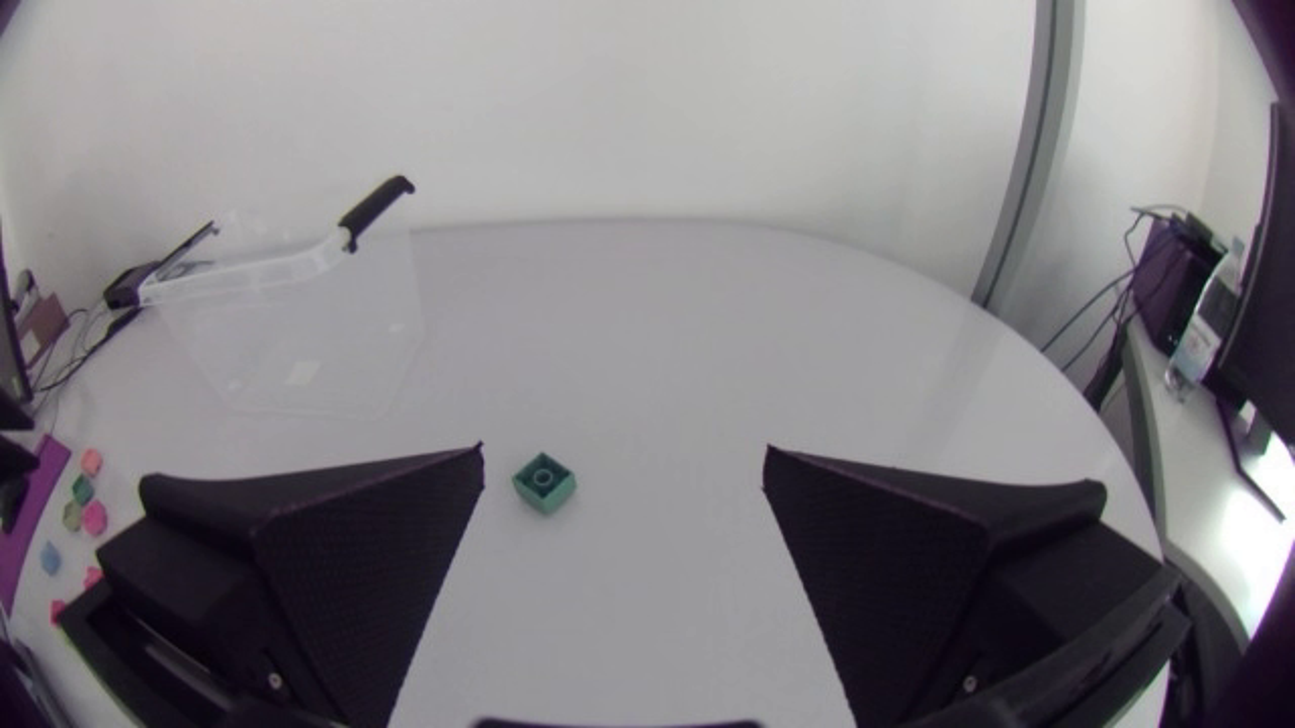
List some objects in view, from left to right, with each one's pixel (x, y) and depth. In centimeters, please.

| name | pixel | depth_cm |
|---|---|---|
| clear plastic box | [351, 302] | 33.5 |
| green plastic cube | [545, 484] | 30.2 |

